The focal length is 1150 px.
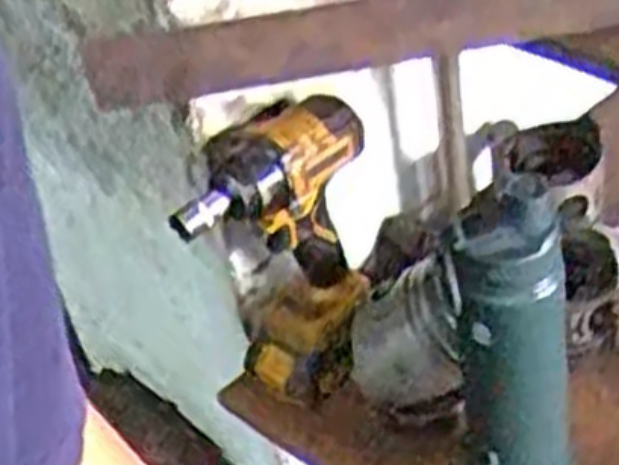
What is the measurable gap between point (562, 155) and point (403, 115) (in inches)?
5.92

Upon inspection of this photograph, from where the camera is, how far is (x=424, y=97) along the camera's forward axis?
1022 millimetres

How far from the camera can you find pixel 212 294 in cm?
101.8

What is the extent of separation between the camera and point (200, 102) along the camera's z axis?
2.784 ft

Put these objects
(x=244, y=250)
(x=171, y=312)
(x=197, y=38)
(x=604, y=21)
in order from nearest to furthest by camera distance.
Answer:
(x=604, y=21), (x=197, y=38), (x=244, y=250), (x=171, y=312)

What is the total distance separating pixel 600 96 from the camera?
101.8 cm

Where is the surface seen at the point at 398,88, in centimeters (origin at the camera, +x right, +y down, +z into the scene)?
(8.1, -13.0, 103.8)

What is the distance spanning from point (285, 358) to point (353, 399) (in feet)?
0.249

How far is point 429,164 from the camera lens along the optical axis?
1064mm

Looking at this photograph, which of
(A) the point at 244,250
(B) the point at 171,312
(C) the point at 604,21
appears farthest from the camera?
(B) the point at 171,312

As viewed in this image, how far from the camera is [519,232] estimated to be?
0.706m

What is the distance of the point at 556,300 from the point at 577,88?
1.203 feet

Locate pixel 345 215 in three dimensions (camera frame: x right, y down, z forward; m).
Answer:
(0.037, -0.017, 1.174)

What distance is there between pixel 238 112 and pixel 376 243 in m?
0.295

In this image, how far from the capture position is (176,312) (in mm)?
1077

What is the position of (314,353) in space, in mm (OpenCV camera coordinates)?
(4, 100, 950)

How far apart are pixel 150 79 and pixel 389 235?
1.148ft

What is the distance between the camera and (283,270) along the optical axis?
3.132 feet

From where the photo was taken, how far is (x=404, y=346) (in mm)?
888

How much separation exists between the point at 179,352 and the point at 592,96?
45.9 centimetres

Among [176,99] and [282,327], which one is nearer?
[176,99]

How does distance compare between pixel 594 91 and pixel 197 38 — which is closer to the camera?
pixel 197 38

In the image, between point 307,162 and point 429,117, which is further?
point 429,117
